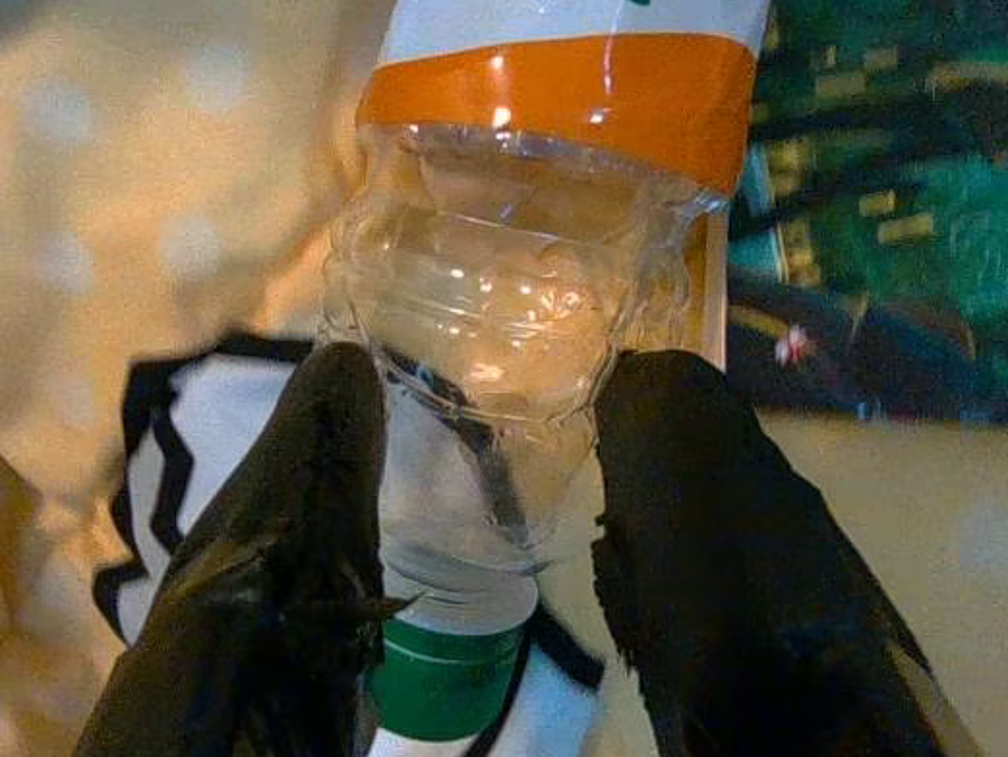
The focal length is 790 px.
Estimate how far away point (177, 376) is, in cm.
11.8
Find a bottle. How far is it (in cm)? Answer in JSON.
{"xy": [552, 117], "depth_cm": 9.4}
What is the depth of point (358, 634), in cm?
7.1
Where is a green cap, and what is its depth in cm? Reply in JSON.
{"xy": [447, 668], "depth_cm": 12.5}
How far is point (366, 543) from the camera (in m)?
0.076
